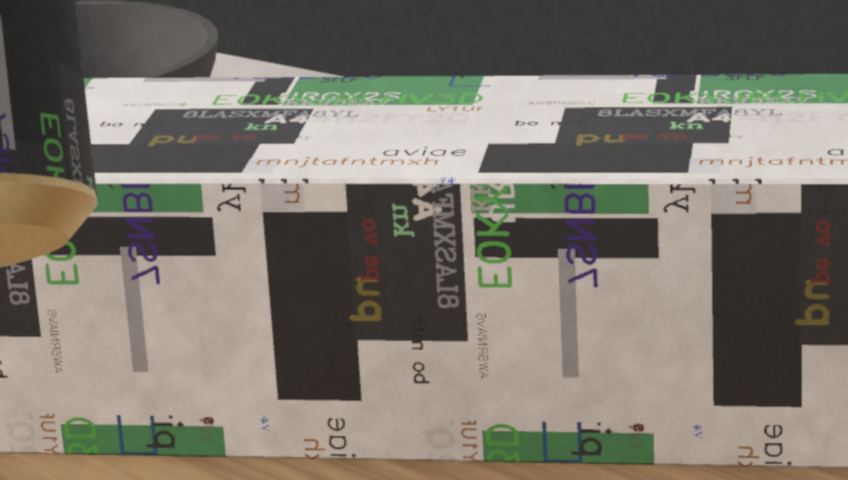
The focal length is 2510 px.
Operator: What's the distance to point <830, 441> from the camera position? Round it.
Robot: 51cm.
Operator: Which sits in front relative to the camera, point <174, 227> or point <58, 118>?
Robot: Point <58, 118>.
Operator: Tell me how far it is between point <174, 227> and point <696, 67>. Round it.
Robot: 229cm.
